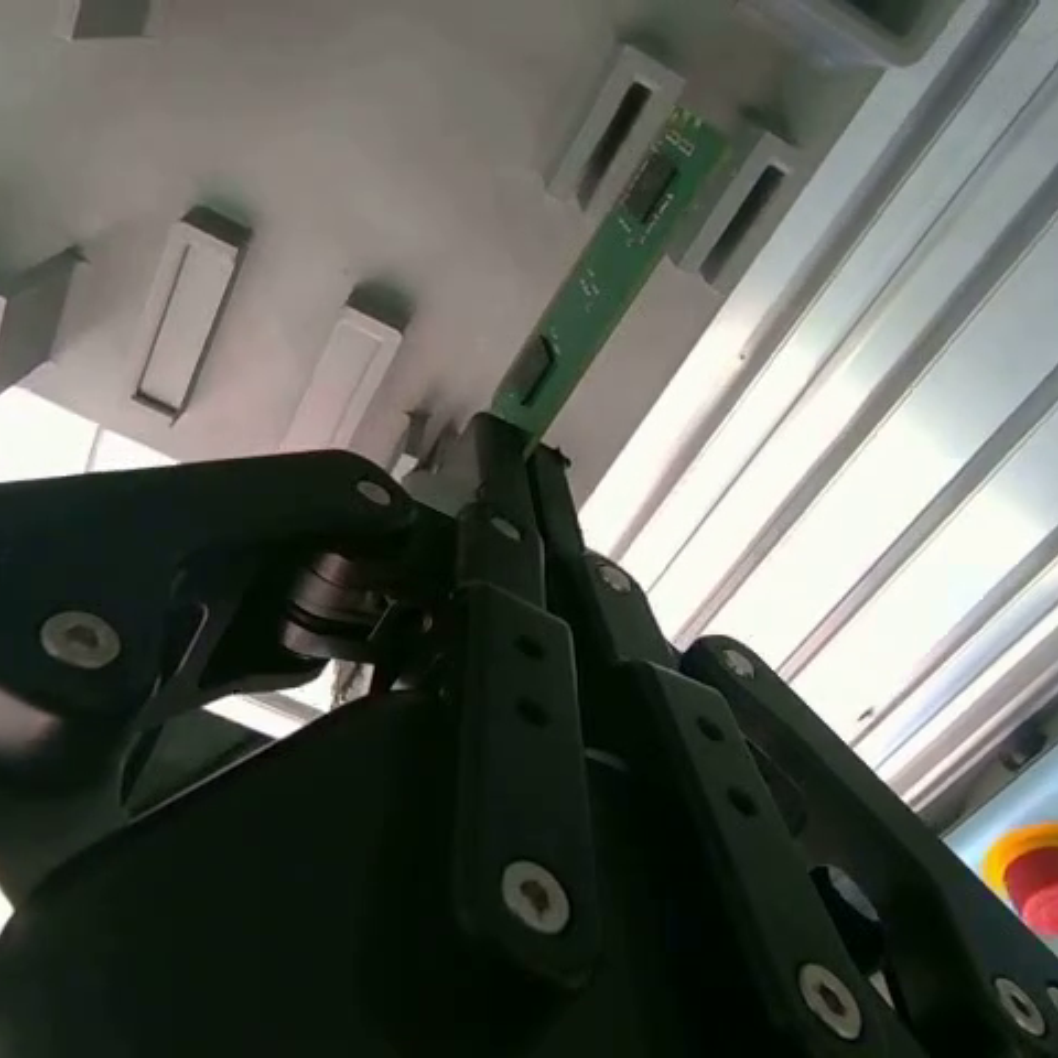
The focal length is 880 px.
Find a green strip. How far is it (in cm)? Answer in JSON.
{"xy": [627, 243], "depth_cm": 16.4}
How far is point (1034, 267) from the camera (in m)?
0.230
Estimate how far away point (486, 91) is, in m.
0.210
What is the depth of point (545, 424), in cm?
16.5
